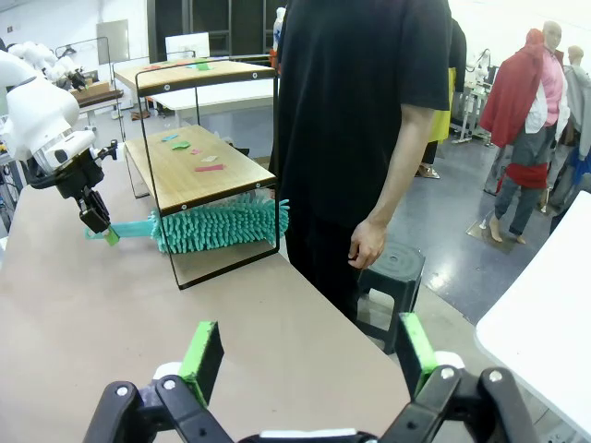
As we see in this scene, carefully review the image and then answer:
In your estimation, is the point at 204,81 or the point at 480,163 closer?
the point at 204,81

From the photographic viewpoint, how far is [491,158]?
375.8 centimetres

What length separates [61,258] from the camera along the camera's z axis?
0.603 metres

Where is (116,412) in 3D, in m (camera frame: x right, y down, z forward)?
(-0.052, 0.053, 0.077)

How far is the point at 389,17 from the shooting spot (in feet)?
1.612

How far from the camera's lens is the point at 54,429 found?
30.4cm

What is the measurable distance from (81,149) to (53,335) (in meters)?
0.317

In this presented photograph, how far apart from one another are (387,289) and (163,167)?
0.997 metres

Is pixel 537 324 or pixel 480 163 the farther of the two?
pixel 480 163

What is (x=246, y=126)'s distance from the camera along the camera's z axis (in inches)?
140.18

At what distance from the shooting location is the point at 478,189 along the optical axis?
2887mm

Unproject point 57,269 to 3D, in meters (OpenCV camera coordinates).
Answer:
(-0.501, 0.084, 0.572)

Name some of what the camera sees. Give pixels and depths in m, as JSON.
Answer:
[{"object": "person", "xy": [360, 121], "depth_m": 0.620}]

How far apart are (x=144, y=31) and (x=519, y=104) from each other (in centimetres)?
641.4

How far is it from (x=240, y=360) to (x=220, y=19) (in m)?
7.583

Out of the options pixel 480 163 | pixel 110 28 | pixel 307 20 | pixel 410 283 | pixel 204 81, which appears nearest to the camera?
pixel 204 81

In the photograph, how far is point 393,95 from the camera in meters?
0.571

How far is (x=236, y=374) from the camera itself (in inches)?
16.61
